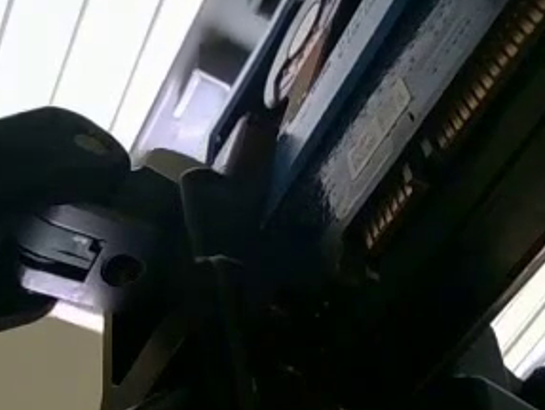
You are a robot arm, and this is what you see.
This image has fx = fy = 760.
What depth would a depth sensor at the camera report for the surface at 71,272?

10.8 centimeters

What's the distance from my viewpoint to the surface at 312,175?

12.1 centimeters

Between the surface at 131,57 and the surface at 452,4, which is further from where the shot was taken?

the surface at 131,57

